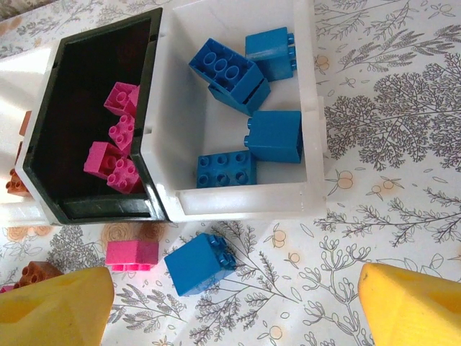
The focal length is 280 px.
Along the image's horizontal axis, which side of the loose pink brick at (132, 254) do the jaws fall on? -> right
To line up sideways with the loose blue brick at (198, 262), should the gripper move to the left or to the right? -> left
Hey, if I nudge the gripper 5.4 centimetres forward, are the fingertips going to end up past the loose pink brick at (132, 254)? -> Nope.
